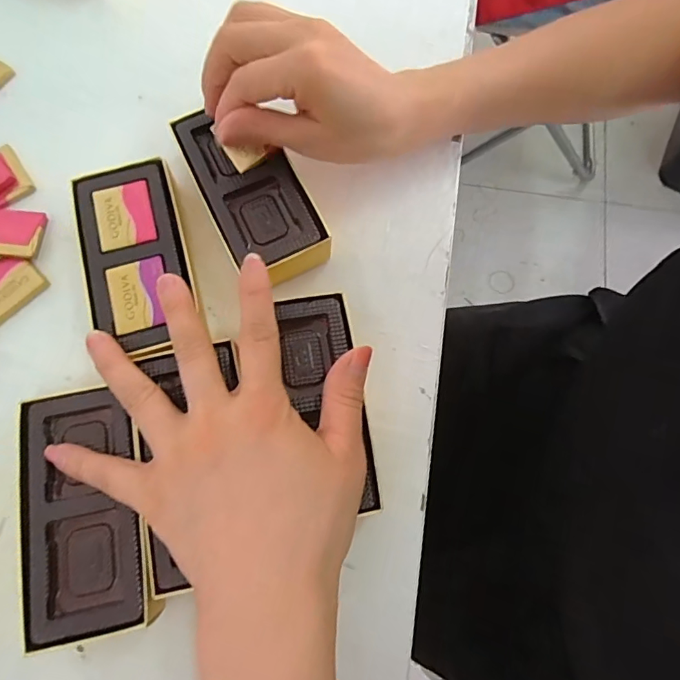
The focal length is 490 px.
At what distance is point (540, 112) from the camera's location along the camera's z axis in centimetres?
30.8

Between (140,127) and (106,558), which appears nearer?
(106,558)

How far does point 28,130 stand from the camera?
1.059 ft

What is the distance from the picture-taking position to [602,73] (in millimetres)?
294

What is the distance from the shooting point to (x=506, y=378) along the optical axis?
1.436 ft

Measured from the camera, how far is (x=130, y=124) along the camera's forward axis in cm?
33.1

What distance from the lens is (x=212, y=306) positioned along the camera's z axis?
297mm

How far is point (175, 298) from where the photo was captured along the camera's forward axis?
25.5 centimetres

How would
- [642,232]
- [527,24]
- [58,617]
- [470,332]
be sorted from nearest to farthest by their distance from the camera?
[58,617] < [470,332] < [527,24] < [642,232]

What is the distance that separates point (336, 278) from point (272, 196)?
6.3 centimetres

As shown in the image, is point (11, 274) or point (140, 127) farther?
point (140, 127)

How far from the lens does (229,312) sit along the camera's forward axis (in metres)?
0.297

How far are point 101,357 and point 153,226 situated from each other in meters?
0.081

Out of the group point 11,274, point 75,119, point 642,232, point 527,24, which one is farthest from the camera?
point 642,232

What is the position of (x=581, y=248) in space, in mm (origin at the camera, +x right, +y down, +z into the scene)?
(536, -204, 1085)

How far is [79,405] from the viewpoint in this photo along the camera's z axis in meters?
0.254

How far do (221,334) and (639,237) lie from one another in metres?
1.105

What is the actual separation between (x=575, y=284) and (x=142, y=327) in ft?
3.356

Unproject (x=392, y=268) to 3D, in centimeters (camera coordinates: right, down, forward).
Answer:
(3.3, -4.5, 30.6)

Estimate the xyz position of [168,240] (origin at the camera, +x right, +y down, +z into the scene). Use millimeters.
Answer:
(-98, -57, 276)

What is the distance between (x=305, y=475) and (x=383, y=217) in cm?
17.2

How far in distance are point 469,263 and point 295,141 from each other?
2.875ft

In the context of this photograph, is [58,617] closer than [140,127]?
Yes
